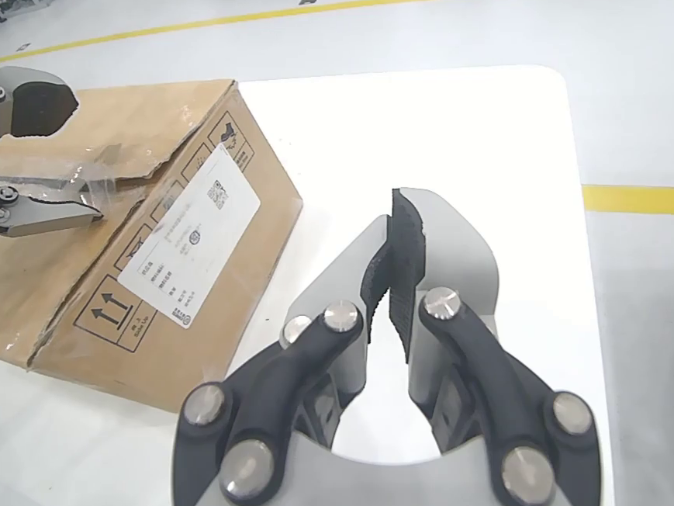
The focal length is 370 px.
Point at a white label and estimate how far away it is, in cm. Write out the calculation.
Location: (174, 270)
Endpoints: (151, 304), (242, 174)
Span in the image = √((242 − 151)² + (304 − 174)²) = 159 px
Real span ≈ 12.6 cm
Distance = focal length × real span ÷ span in the image = 370 × 12.6 ÷ 159 = 29.3 cm
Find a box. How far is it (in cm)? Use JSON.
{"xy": [53, 304], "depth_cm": 20.6}
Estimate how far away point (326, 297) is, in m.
0.096
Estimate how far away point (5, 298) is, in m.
0.216
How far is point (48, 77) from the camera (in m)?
0.237
